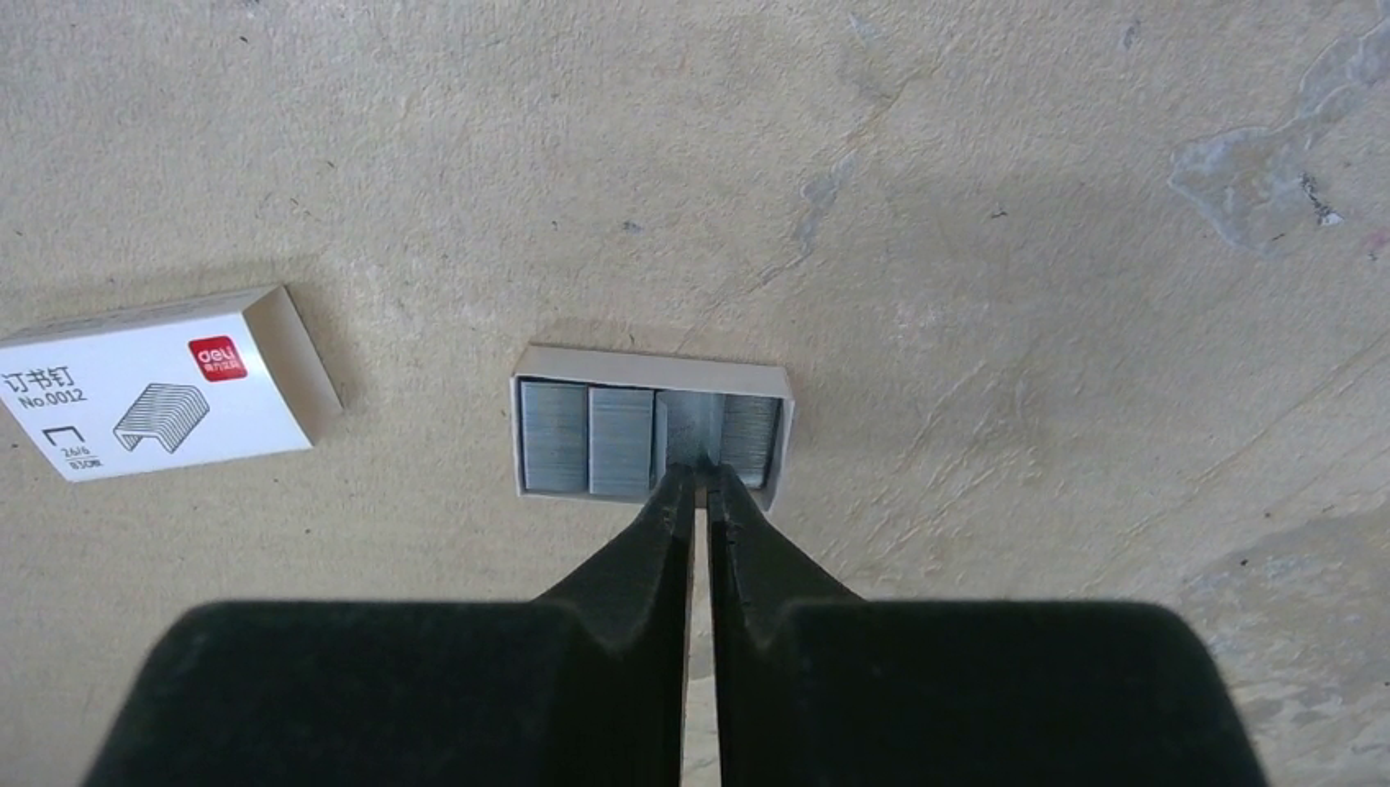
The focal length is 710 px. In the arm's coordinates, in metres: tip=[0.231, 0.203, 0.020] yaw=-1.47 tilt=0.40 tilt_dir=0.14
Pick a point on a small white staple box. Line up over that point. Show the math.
Small white staple box: at (181, 384)
Spot straight below the gripper: (702, 446)
Gap right in the image ≈ -0.097 m
Gap up in the image ≈ 0.025 m
Image right, in the arm's axes = (cos(yaw), sin(yaw)) = (cos(-1.47), sin(-1.47)) = (0.101, -0.995)
Image up, in the arm's axes = (-sin(yaw), cos(yaw)) = (0.995, 0.101)
Move = gap right × image right + gap up × image up = -0.097 × (0.101, -0.995) + 0.025 × (0.995, 0.101) = (0.015, 0.099) m
New position = tip + move = (0.231, 0.203) + (0.015, 0.099) = (0.246, 0.302) m
Distance to move = √(0.015² + 0.099²) = 0.100 m
Already lined up (within 0.02 m)? 0.100 ≥ 0.02, so no
